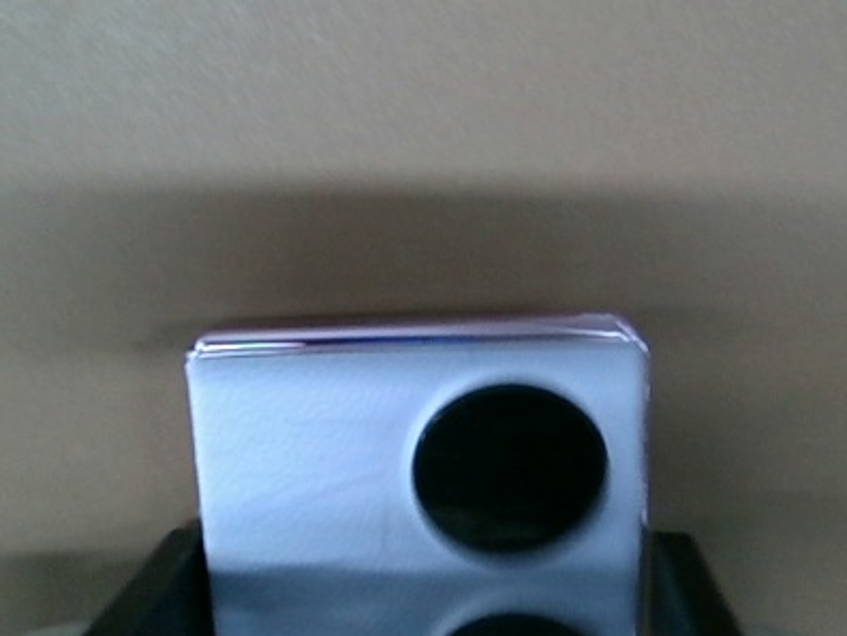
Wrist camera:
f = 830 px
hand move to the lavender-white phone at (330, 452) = Left: 0.014 meters, then up: 0.033 meters, then back: 0.032 meters.
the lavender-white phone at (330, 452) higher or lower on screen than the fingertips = Higher.
